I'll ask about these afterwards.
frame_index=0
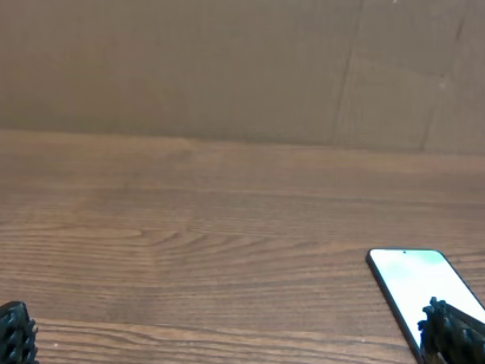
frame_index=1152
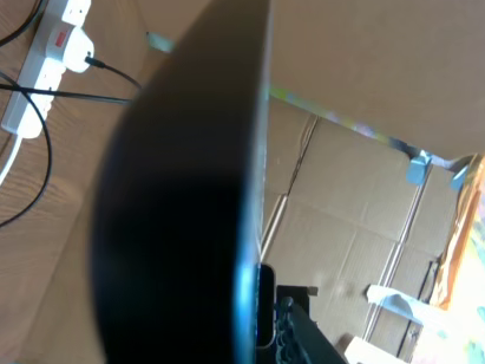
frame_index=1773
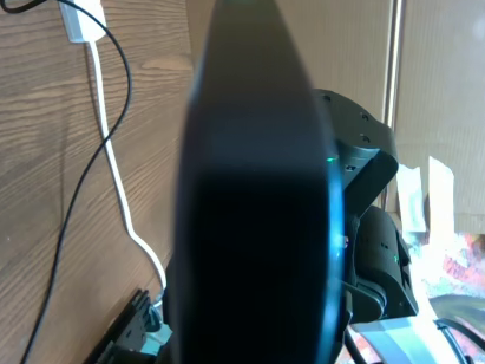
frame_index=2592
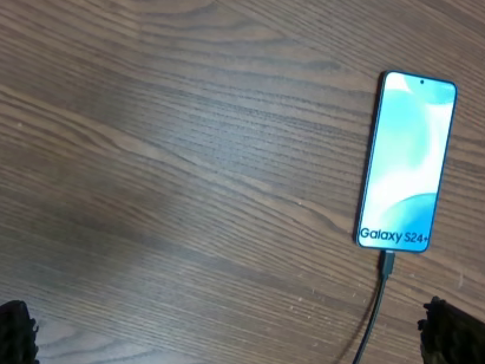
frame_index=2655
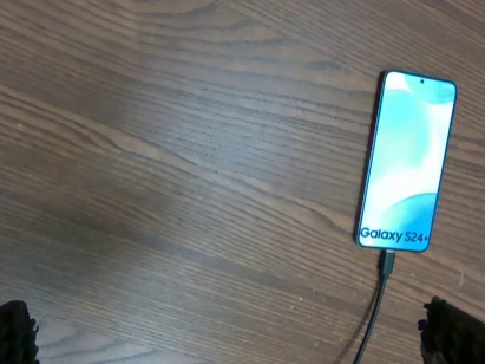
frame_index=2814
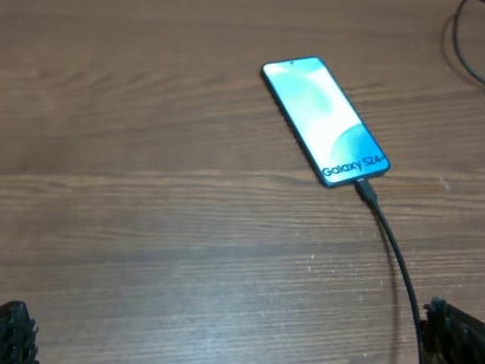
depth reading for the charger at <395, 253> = 336 millimeters
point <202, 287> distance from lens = 285 millimeters
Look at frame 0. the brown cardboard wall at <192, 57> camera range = 569 millimeters
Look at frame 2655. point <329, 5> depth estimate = 329 millimeters
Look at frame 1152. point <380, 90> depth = 711 millimeters
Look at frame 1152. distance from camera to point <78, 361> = 865 millimeters
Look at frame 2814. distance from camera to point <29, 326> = 90 millimeters
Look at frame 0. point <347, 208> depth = 467 millimeters
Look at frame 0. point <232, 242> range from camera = 393 millimeters
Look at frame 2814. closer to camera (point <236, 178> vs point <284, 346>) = Point <284, 346>
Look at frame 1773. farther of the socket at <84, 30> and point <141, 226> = Point <141, 226>
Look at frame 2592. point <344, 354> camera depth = 366 millimeters
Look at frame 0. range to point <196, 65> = 575 millimeters
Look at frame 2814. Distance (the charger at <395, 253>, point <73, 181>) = 278 millimeters
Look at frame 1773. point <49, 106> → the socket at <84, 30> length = 109 millimeters
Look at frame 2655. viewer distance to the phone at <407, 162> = 353 millimeters
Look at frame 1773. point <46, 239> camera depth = 441 millimeters
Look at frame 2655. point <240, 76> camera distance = 314 millimeters
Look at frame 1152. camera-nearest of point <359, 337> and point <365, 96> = Point <365, 96>
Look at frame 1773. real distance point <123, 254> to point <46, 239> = 178 millimeters
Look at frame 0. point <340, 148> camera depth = 625 millimeters
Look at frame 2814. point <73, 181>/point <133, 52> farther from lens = Point <133, 52>
